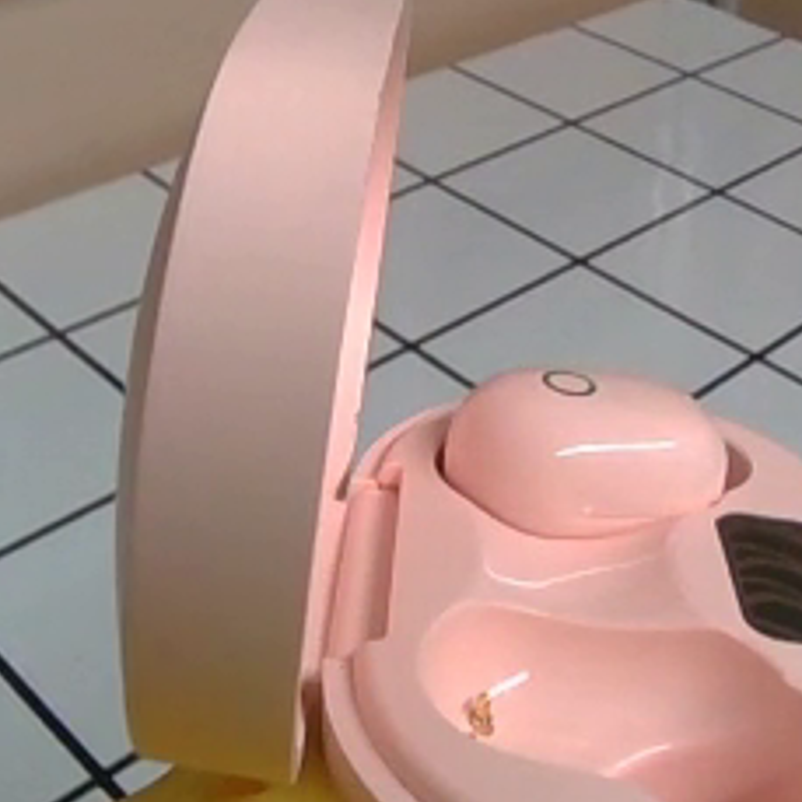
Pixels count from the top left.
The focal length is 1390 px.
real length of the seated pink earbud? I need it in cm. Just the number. 2.0
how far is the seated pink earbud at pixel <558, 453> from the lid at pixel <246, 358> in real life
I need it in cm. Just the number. 3.4
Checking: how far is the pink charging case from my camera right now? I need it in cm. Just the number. 8.5
